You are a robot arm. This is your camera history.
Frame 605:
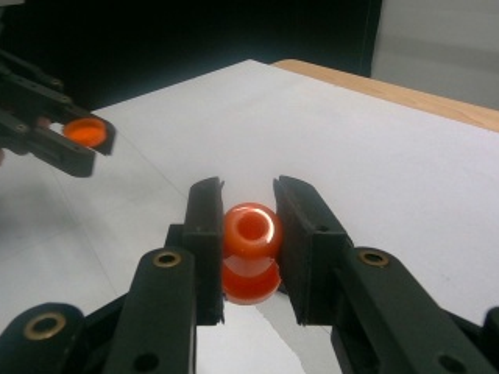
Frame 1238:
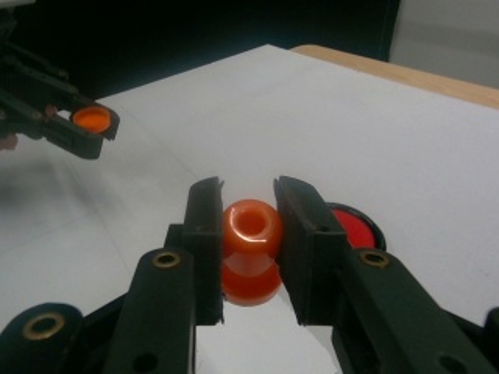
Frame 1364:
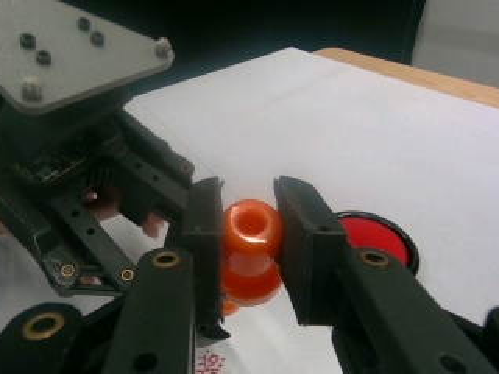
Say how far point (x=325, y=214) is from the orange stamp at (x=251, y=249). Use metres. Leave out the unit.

0.020

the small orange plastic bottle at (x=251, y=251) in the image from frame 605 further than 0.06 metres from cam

Yep

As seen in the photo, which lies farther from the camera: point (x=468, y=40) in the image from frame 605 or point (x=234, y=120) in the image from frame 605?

point (x=468, y=40) in the image from frame 605

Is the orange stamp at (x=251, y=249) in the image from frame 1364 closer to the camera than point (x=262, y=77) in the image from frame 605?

Yep

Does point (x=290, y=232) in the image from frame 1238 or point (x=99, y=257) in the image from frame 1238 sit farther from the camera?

point (x=99, y=257) in the image from frame 1238

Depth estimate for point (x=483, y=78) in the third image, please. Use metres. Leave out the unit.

1.482

